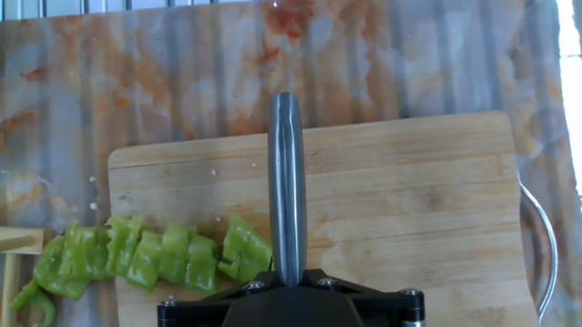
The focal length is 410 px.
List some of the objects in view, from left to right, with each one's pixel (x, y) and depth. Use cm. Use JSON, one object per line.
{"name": "light wooden object", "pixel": [15, 242], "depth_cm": 33.2}
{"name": "chopped green pepper", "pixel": [32, 294], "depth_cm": 34.3}
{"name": "chopped green pepper", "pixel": [45, 272], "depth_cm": 33.5}
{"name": "chopped green pepper", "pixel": [85, 253], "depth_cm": 33.6}
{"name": "chopped green pepper", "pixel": [124, 234], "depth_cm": 33.0}
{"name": "chopped green pepper", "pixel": [143, 272], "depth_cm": 32.2}
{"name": "chopped green pepper", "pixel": [175, 239], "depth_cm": 32.2}
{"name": "chopped green pepper", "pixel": [201, 275], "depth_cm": 32.0}
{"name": "chopped green pepper", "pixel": [243, 243], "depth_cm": 32.2}
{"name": "wooden cutting board", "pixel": [432, 205], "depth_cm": 33.9}

